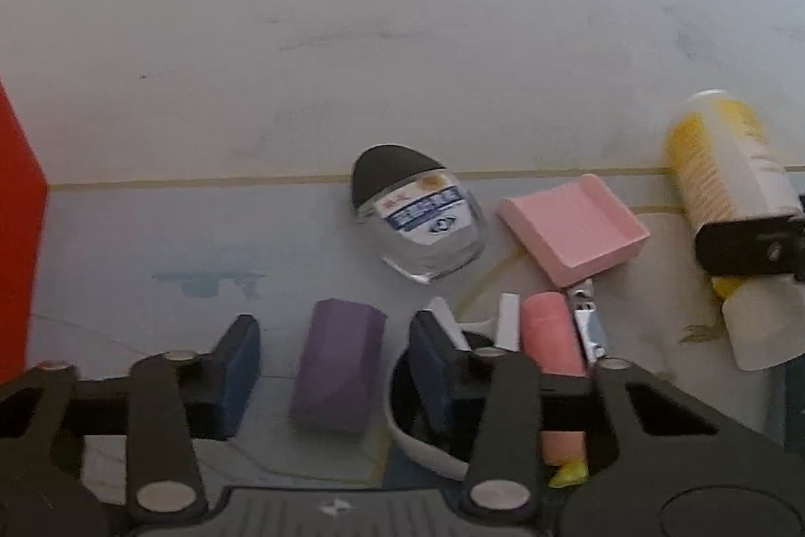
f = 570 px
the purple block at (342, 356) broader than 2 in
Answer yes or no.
No.
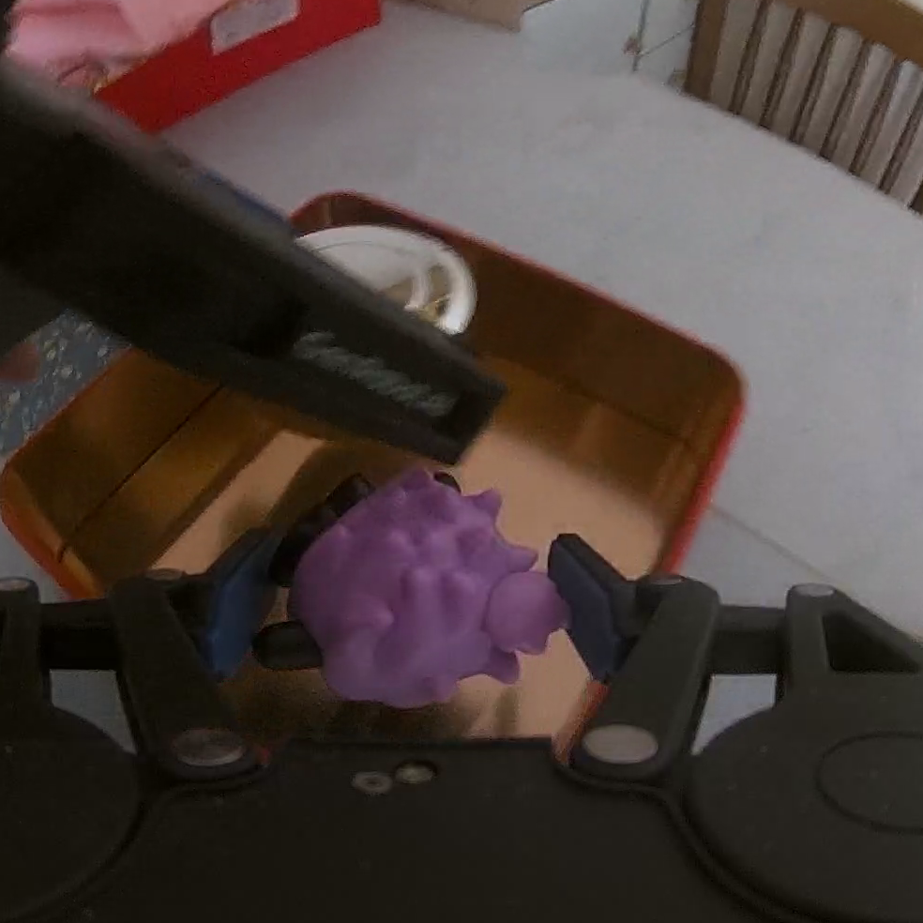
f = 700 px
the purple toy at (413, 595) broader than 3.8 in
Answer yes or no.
No.
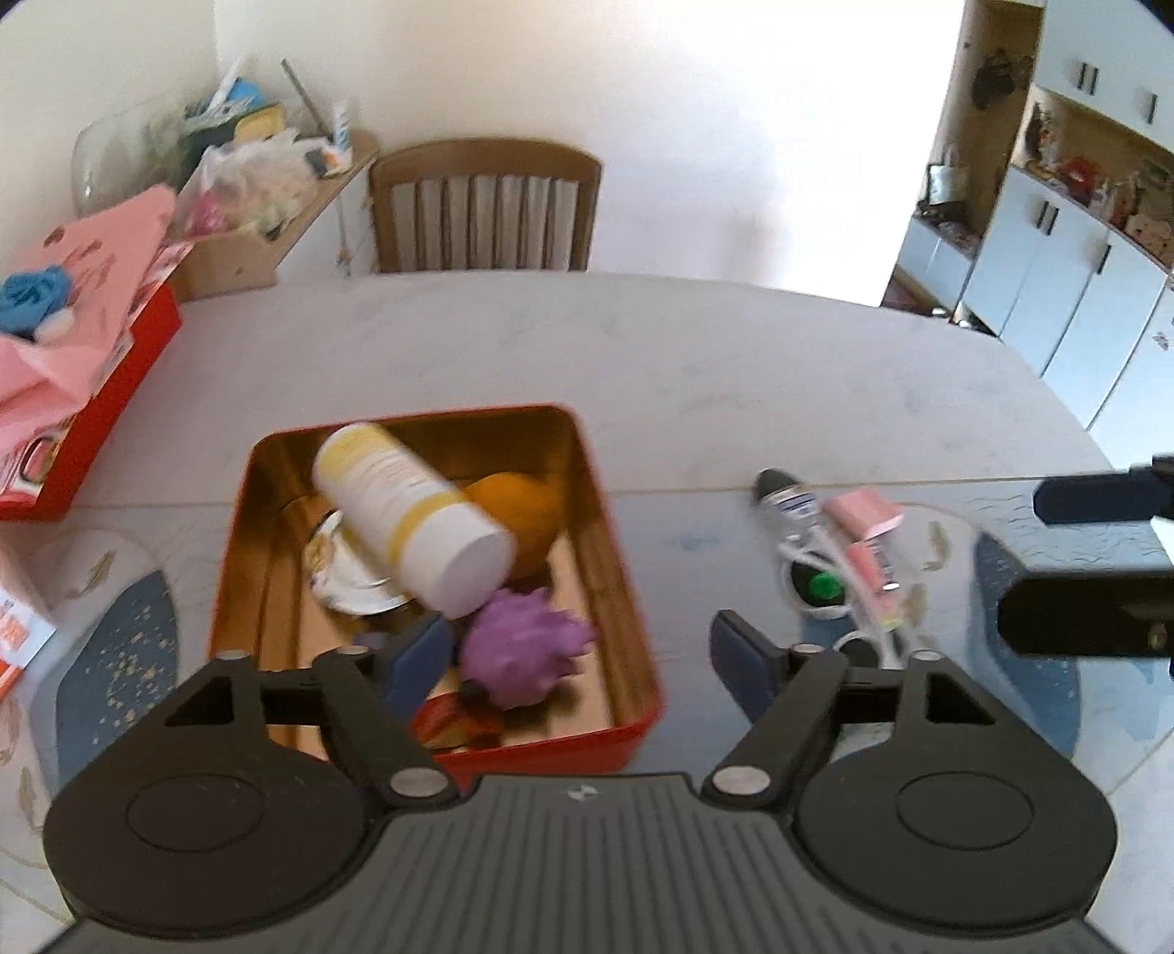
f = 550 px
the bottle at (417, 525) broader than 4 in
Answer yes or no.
No.
